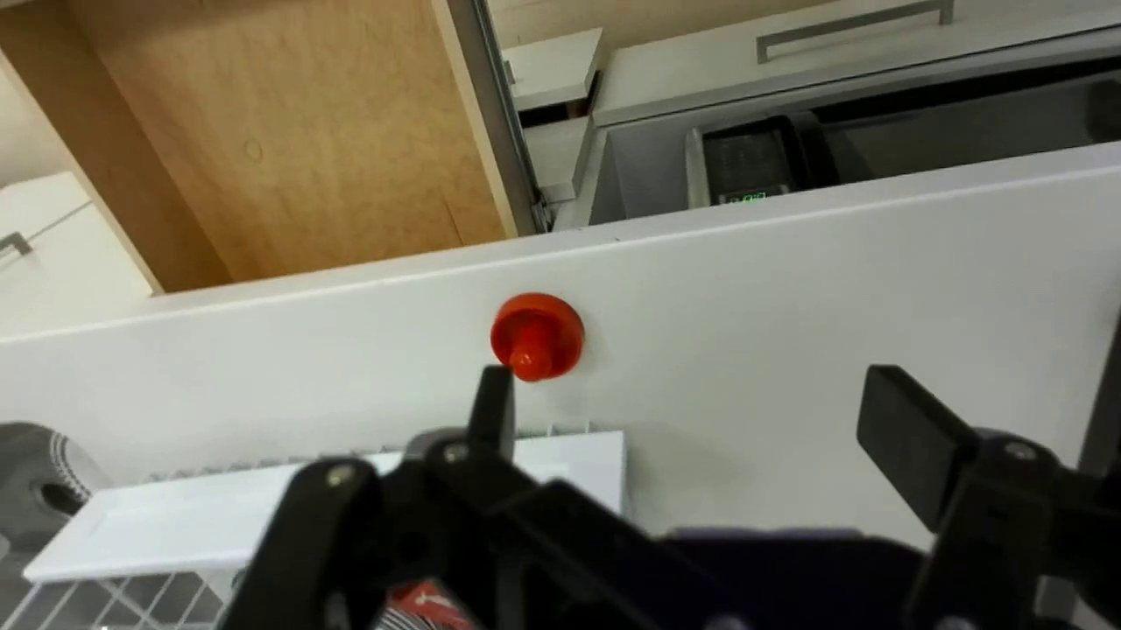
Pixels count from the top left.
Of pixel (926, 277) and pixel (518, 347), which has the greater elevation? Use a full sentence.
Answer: The one that's higher is pixel (518, 347).
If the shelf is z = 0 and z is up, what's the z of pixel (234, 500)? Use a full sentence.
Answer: Pixel (234, 500) is 0.086 meters above the shelf.
